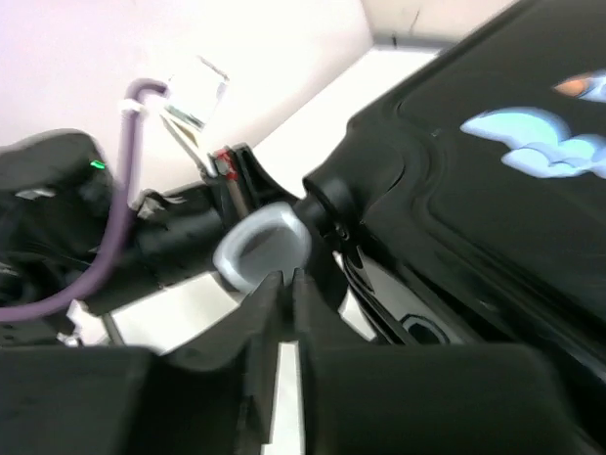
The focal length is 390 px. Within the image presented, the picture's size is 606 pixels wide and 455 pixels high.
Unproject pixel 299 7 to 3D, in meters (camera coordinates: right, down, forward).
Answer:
(-0.007, -0.394, 0.687)

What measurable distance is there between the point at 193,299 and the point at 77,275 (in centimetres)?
31.0

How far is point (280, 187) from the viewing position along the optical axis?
0.890ft

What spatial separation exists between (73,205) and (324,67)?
0.655 metres

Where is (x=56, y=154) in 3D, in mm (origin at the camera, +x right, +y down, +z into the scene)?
(-136, -40, 208)

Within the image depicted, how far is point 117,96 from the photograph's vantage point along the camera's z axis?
57.7 cm

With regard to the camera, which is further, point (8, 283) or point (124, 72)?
point (124, 72)

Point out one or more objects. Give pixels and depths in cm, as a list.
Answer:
- grey wheel [264, 249]: 19.8 cm

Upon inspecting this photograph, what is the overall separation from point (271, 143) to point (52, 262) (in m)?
0.529

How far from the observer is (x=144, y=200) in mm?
249

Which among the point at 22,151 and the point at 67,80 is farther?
the point at 67,80

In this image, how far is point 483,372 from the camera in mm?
32

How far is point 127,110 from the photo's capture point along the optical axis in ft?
0.675

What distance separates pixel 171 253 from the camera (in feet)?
0.814

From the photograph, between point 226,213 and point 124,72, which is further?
point 124,72

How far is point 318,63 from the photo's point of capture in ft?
2.469

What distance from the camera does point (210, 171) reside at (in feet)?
0.816

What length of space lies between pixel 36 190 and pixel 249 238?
113 millimetres
